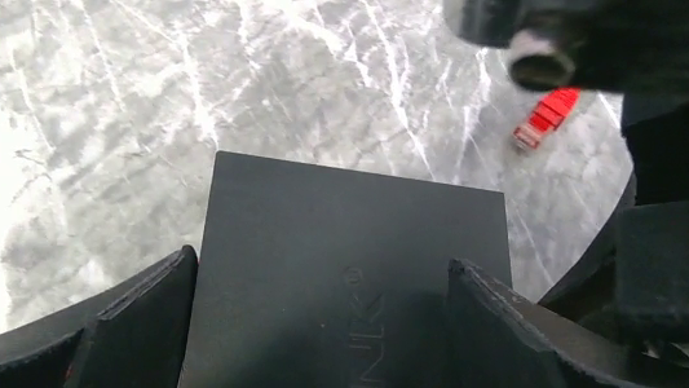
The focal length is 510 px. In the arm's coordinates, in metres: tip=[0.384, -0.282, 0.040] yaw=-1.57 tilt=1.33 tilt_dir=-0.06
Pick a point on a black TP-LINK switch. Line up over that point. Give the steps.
Black TP-LINK switch: at (348, 282)
Spot straight below the gripper: (325, 267)
Gap right in the image ≈ 0.007 m
Gap up in the image ≈ -0.003 m
Image right, in the arm's axes = (cos(yaw), sin(yaw)) = (cos(-1.57), sin(-1.57)) = (0.001, -1.000)
Image up, in the arm's axes = (-sin(yaw), cos(yaw)) = (1.000, 0.001)
Move = gap right × image right + gap up × image up = 0.007 × (0.001, -1.000) + (-0.003) × (1.000, 0.001) = (-0.003, -0.007) m
Target = tip + move = (0.384, -0.282) + (-0.003, -0.007) = (0.381, -0.289) m
Distance to move = √((-0.003)² + (-0.007)²) = 0.008 m
Lined up before the move (within 0.02 m)? 0.008 < 0.02, so yes
